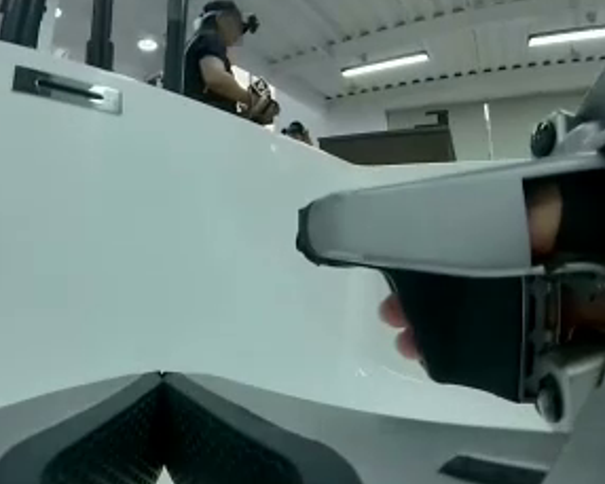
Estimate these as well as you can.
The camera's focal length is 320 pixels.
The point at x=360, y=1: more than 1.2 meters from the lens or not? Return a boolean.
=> True
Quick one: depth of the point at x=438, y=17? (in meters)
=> Approximately 1.89 meters.
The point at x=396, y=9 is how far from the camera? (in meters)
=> Approximately 1.78 meters.
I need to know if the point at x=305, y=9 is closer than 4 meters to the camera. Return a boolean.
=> True
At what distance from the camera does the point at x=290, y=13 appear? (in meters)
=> Approximately 1.74 meters.
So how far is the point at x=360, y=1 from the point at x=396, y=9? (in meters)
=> Approximately 0.26 meters.
